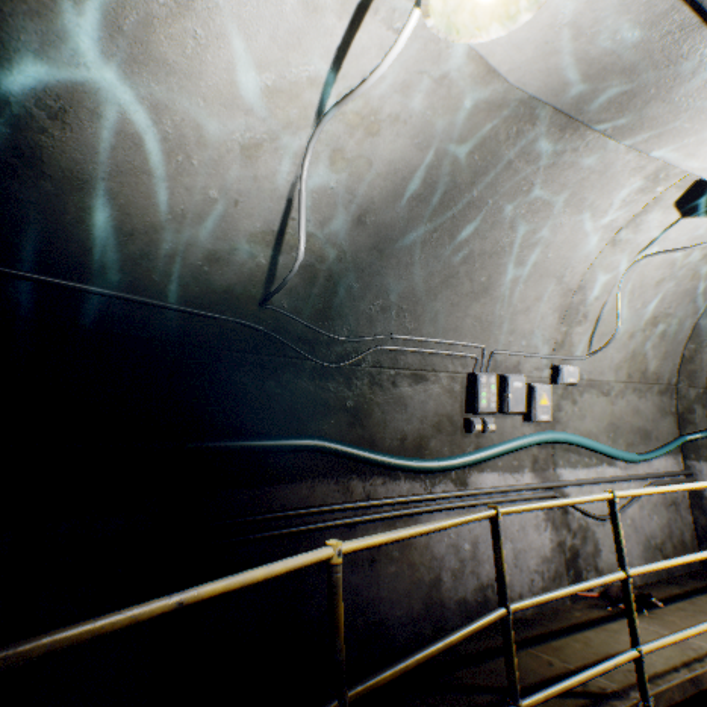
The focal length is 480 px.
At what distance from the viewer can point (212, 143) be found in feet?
8.46

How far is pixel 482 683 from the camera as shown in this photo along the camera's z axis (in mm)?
3602

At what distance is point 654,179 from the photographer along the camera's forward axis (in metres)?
4.45

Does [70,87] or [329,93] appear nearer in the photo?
[70,87]

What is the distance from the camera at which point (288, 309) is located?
3508 mm

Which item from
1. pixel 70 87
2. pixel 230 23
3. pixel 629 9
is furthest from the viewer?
pixel 629 9

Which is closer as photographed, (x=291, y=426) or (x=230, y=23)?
(x=230, y=23)

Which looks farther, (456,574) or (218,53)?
(456,574)

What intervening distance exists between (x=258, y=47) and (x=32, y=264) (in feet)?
5.14

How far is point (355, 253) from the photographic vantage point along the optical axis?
3.73 m

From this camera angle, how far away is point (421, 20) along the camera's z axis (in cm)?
254

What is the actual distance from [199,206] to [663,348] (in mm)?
6264

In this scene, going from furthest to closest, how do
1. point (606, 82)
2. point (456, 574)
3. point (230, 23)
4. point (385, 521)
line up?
point (456, 574), point (385, 521), point (606, 82), point (230, 23)

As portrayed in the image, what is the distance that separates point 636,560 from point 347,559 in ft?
12.8

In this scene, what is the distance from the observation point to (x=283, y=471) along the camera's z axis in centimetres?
354

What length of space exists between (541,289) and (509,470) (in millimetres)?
1852

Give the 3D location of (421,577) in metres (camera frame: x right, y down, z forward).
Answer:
(0.55, 1.88, 4.34)

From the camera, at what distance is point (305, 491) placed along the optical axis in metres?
3.67

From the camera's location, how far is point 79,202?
225 cm

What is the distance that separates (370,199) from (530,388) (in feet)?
9.37

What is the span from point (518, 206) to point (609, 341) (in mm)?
2242

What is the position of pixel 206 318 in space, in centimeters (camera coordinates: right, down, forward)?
(-96, -23, 306)

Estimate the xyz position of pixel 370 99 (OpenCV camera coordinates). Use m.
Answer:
(0.10, -1.57, 2.89)
